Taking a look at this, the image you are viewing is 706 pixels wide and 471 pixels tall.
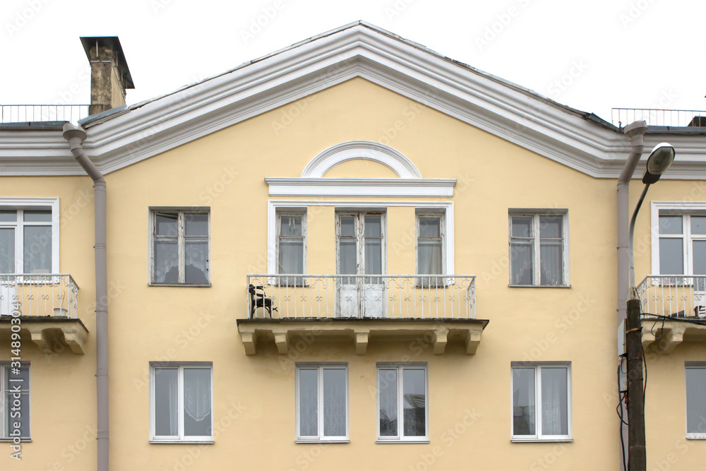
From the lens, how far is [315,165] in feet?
50.2

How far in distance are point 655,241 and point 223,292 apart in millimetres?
7636

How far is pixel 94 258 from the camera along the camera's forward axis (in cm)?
1480

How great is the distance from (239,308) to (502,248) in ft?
15.3

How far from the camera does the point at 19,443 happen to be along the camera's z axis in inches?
558

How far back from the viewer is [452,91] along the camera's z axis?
15508mm

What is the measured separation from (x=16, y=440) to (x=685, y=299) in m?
11.5

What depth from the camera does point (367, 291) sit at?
14.7 metres

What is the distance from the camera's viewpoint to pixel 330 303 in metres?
14.7

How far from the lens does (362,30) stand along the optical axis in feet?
51.2

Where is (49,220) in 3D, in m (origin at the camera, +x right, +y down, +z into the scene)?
(-5.33, -0.26, 15.23)

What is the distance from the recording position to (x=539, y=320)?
48.9 ft

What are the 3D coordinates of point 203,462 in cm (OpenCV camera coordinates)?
(-245, 371, 1423)

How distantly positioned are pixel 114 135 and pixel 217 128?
1.80 m

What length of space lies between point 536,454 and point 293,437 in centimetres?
406

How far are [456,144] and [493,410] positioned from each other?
15.4 ft

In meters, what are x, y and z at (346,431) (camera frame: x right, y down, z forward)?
(-0.10, 3.29, 14.54)

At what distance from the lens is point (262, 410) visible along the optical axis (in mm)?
14430
